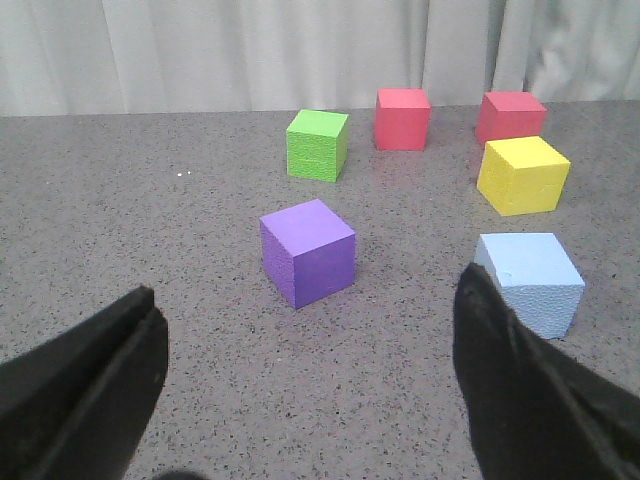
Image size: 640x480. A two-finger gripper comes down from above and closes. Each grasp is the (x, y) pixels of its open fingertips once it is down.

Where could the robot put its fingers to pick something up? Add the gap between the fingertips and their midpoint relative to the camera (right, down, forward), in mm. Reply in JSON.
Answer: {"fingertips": [[283, 146], [350, 153]], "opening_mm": 82, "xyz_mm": [-5, -80, 578]}

